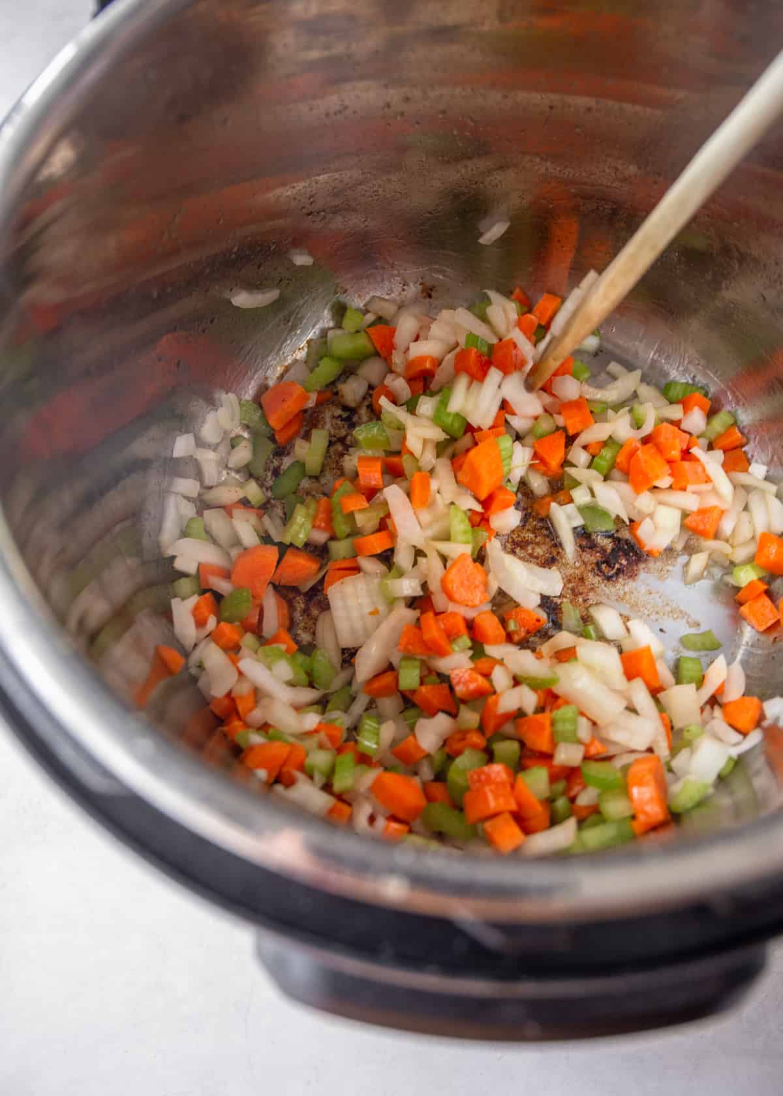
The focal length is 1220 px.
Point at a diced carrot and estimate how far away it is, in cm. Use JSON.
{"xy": [648, 791], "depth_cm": 33.5}
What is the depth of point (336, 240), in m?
0.427
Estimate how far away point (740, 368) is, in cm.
42.3
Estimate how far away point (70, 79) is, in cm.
31.0
